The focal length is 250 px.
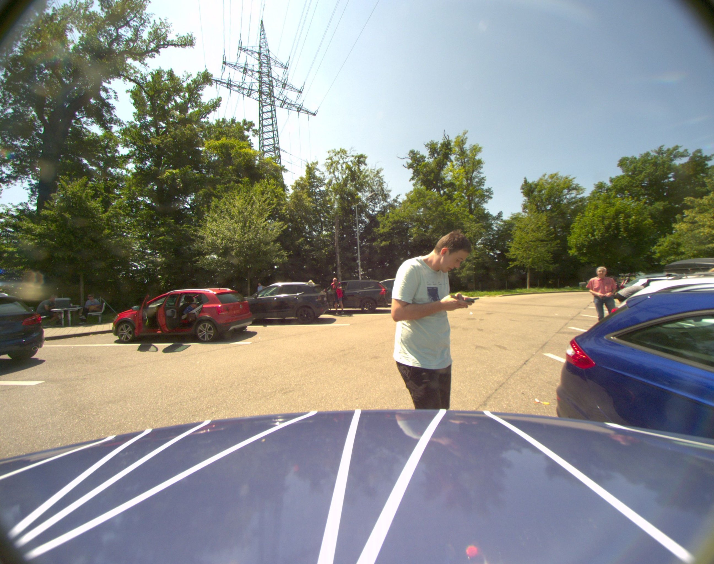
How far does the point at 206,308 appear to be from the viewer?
22.7 feet

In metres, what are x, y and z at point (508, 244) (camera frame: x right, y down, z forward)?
(20.46, -5.48, 34.25)

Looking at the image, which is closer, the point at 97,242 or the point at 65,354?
the point at 65,354

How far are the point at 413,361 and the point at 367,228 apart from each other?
29.0 metres

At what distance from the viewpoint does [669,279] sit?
24.4 ft

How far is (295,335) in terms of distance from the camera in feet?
26.8

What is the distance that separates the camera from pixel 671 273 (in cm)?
762

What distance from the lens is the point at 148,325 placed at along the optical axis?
23.8 ft

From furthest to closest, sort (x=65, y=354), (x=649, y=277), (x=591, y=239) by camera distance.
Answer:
(x=591, y=239) > (x=649, y=277) > (x=65, y=354)

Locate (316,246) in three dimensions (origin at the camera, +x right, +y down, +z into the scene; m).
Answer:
(-4.00, -3.67, 24.14)

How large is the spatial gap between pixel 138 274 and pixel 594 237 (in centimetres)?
3994

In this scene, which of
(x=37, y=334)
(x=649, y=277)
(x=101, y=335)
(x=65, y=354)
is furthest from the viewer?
(x=649, y=277)

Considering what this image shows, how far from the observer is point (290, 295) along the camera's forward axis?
10.4m

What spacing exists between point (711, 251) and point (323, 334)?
21.6 m

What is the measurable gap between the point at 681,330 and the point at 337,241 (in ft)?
81.8

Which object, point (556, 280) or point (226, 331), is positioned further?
point (556, 280)

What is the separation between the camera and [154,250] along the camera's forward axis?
920 inches

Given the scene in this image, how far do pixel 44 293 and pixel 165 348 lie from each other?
17.2 m

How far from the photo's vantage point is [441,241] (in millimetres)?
26311

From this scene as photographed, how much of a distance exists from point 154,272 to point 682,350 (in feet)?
81.4

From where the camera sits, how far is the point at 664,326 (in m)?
1.44

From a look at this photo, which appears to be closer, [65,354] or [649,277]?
[65,354]

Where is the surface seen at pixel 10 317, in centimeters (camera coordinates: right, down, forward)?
(-730, 68, 526)
